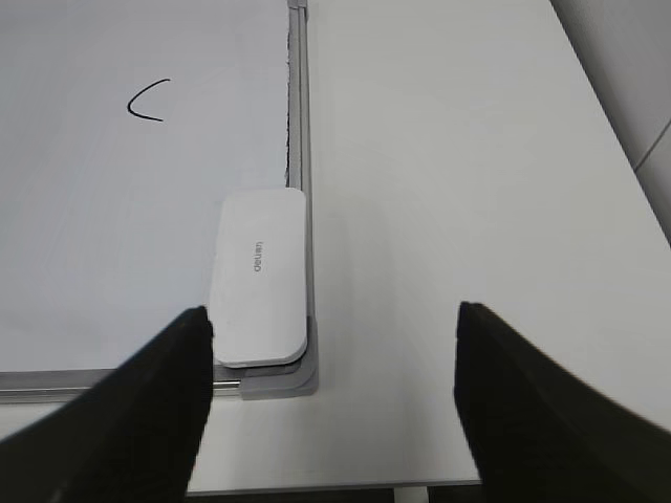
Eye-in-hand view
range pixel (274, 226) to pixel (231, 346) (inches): 3.6
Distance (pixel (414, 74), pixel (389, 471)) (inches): 14.2
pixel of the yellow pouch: no yellow pouch visible
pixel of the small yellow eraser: not in this picture
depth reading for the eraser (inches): 13.2
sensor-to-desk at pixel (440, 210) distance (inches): 16.2
